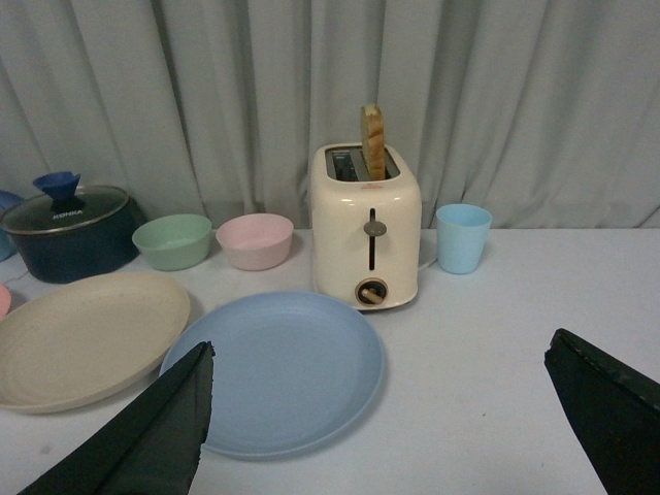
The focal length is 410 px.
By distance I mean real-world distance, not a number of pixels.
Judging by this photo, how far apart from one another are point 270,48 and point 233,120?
112 mm

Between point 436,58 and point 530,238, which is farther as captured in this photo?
point 530,238

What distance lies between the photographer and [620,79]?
0.563m

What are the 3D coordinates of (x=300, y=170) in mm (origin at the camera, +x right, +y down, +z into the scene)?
(-49, -129, 648)

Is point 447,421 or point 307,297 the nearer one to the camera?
point 447,421

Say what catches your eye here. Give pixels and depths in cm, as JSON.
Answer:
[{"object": "blue plate", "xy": [278, 371], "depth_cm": 43.0}, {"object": "beige plate", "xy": [88, 335], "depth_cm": 48.3}]

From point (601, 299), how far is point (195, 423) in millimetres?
596

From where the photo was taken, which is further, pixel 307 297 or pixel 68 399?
pixel 307 297

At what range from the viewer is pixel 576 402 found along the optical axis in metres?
0.089

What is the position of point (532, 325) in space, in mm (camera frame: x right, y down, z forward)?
(245, 89, 498)

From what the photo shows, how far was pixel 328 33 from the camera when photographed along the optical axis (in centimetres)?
54.0

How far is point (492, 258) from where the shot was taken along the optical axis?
0.632 m

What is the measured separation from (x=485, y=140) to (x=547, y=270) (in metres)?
0.213

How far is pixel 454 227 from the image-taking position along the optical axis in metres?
0.559

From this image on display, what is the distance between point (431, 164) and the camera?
0.643 meters

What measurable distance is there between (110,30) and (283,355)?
468mm

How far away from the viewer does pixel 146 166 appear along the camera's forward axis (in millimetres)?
643

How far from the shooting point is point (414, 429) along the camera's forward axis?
0.375 metres
